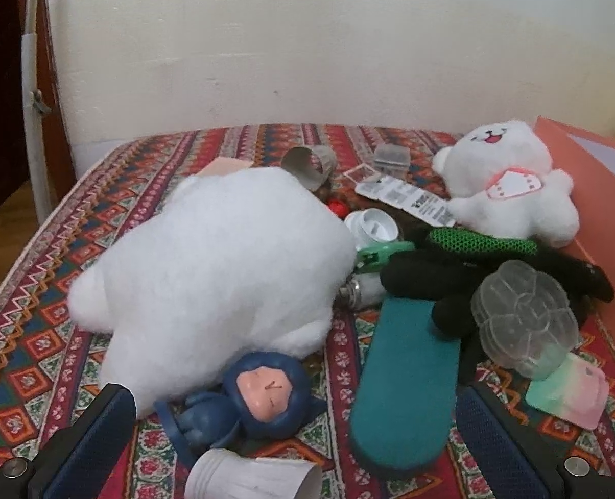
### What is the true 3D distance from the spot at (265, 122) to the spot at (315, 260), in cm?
approximately 59.9 cm

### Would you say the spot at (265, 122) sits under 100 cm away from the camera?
yes

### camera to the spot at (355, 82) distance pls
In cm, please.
approximately 67.0 cm

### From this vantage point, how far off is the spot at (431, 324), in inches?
approximately 8.8 in

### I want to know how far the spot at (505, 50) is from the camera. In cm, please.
approximately 60.6 cm

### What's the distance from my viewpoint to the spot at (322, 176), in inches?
approximately 16.5 in

